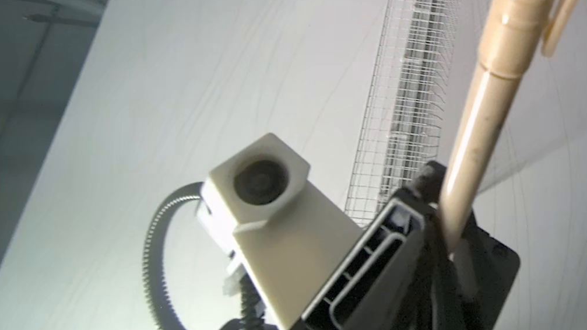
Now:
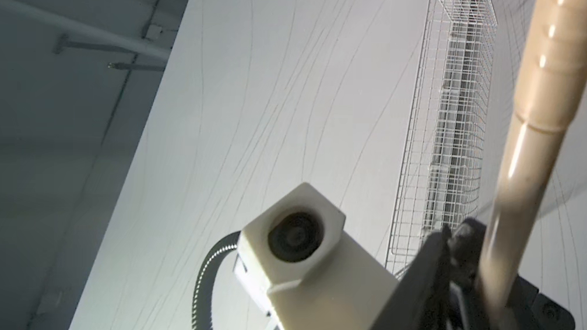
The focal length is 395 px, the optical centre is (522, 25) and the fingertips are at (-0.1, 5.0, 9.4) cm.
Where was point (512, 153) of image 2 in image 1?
[474, 99]
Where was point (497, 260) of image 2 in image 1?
[456, 193]
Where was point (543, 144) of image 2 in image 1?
[502, 89]
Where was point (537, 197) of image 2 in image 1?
[493, 136]
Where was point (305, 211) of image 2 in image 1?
[269, 160]
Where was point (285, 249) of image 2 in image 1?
[250, 193]
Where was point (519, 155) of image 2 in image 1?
[480, 99]
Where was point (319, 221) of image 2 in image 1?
[284, 169]
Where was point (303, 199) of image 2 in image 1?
[268, 148]
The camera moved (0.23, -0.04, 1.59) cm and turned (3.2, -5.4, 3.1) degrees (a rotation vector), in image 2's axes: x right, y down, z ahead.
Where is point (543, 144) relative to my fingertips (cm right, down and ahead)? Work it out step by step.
Same point in image 1: (502, 89)
Lens distortion: small, but non-square pixels can throw off triangulation
Estimated depth: about 7.7 cm
Right of the camera = (x - centre x) * depth / focal length = (543 - 522) * 7.7 / 395 = 0.4 cm
Down from the camera = (y - centre y) * depth / focal length = (144 - 25) * 7.7 / 395 = 2.3 cm
Offset = (right, down, depth) - fingertips = (0.4, 2.3, 7.7) - (-0.1, 5.0, 9.4) = (0.5, -2.7, -1.7) cm
If I closed now, would that point be between the fingertips? no
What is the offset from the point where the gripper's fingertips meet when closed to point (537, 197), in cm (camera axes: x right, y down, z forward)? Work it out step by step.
Same point in image 1: (493, 136)
Lens distortion: small, but non-square pixels can throw off triangulation
Estimated depth: about 8.6 cm
Right of the camera: about 0.3 cm
Down from the camera: about 3.5 cm
Offset = (right, down, depth) - fingertips = (0.3, 3.5, 8.6) - (-0.1, 5.0, 9.4) = (0.4, -1.5, -0.8) cm
If I closed now, would that point be between the fingertips? maybe
